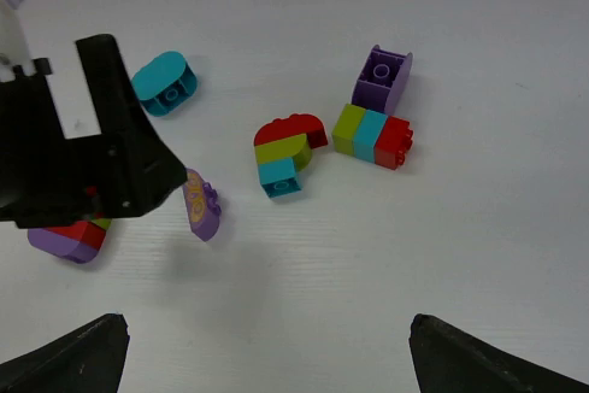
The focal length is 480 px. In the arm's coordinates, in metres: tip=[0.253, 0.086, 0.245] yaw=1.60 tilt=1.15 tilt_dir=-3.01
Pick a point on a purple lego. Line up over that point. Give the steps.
Purple lego: at (381, 84)
Where the gripper would land: (344, 367)
Offset right in the image ~ 0.046 m
Offset up in the image ~ 0.232 m
Image right, in the arm's axes = (cos(yaw), sin(yaw)) = (cos(1.60), sin(1.60)) = (-0.029, 1.000)
Image up, in the arm's axes = (-sin(yaw), cos(yaw)) = (-1.000, -0.029)
Move = offset right * image right + offset up * image up = 0.046 * (-0.029, 1.000) + 0.232 * (-1.000, -0.029) = (-0.233, 0.039) m
Target = tip + move = (0.253, 0.086) + (-0.233, 0.039) = (0.020, 0.125) m
Length of the move = sqrt((-0.233)**2 + 0.039**2) = 0.236 m
Lined up to begin with (within 0.02 m)? 0.236 >= 0.02, so no
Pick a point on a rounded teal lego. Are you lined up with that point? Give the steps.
Rounded teal lego: at (166, 80)
Where the gripper would land: (344, 367)
Offset right in the image ~ -0.154 m
Offset up in the image ~ 0.273 m
Image right, in the arm's axes = (cos(yaw), sin(yaw)) = (cos(1.60), sin(1.60)) = (-0.029, 1.000)
Image up, in the arm's axes = (-sin(yaw), cos(yaw)) = (-1.000, -0.029)
Move = offset right * image right + offset up * image up = -0.154 * (-0.029, 1.000) + 0.273 * (-1.000, -0.029) = (-0.269, -0.162) m
Target = tip + move = (0.253, 0.086) + (-0.269, -0.162) = (-0.016, -0.076) m
Length of the move = sqrt((-0.269)**2 + (-0.162)**2) = 0.314 m
Lined up (within 0.02 m)? 0.314 >= 0.02, so no
